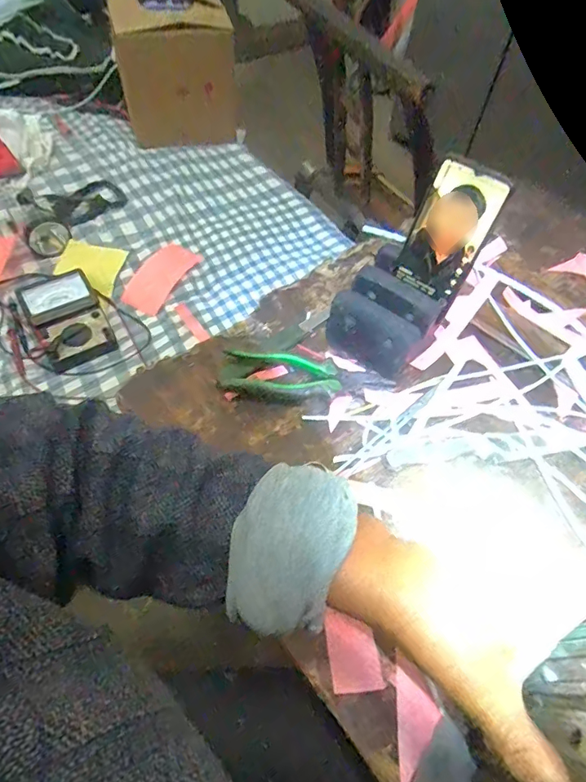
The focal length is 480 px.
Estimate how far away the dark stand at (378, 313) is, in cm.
56.0
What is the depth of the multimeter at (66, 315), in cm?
81.0
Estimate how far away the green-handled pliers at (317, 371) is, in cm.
53.6
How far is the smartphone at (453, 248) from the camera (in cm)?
50.4
